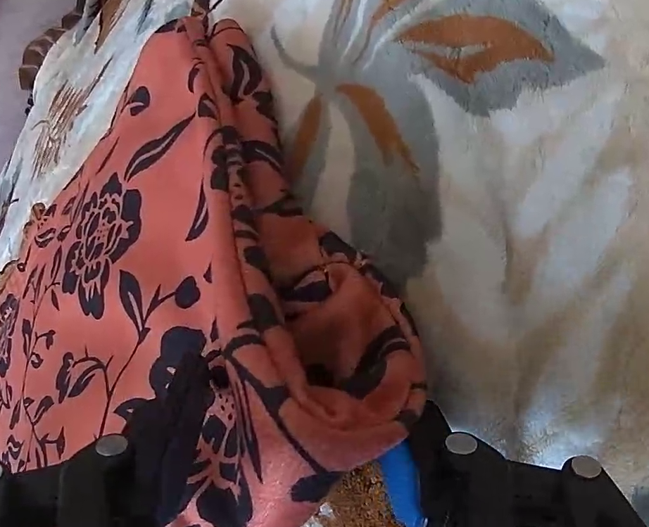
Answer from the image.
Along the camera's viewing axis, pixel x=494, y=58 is 0.117 metres out.
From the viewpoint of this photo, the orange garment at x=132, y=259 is 0.164 metres away.
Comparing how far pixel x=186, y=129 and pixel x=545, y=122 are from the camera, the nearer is pixel x=545, y=122.
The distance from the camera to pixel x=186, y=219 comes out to 0.146 metres.
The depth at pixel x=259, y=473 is 0.087 metres.
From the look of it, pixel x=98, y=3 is 0.418 metres from the camera.
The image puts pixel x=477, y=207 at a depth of 0.112 metres.
